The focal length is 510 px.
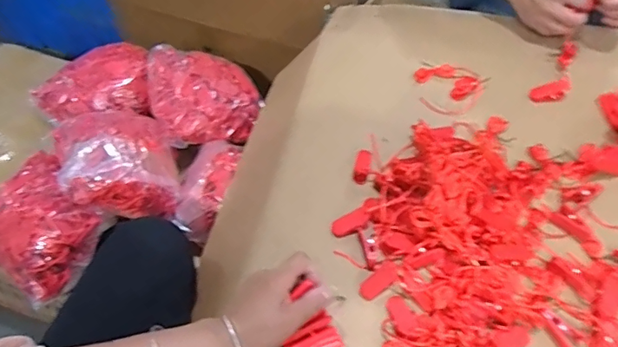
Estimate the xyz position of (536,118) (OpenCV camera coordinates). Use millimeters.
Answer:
(313, -76, 706)

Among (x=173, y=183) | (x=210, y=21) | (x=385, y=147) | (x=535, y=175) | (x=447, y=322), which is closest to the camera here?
(x=447, y=322)

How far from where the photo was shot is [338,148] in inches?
26.72

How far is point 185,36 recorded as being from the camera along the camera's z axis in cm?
125.3

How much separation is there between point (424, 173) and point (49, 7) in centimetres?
115.2

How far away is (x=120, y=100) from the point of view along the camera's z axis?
888 millimetres

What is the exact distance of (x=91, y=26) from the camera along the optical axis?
1.306m

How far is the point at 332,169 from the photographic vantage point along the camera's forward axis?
664mm

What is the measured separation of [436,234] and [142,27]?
952mm

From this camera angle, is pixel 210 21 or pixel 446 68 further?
pixel 210 21

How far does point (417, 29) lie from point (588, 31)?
0.267 meters

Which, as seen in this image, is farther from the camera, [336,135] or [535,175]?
[336,135]

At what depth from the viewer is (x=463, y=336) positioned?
51.9 cm

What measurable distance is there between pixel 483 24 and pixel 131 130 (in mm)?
586

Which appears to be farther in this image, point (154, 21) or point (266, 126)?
point (154, 21)

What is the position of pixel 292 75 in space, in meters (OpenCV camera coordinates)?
(-0.026, -0.157, 0.809)

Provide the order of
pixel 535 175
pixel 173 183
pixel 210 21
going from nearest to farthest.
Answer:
pixel 535 175 → pixel 173 183 → pixel 210 21

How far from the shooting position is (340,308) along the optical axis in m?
0.573

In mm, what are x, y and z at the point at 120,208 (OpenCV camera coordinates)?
(-278, 51, 739)

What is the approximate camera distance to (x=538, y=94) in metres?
0.722

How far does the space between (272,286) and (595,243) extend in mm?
384

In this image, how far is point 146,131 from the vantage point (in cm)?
78.9

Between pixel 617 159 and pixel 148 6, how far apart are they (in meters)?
1.003
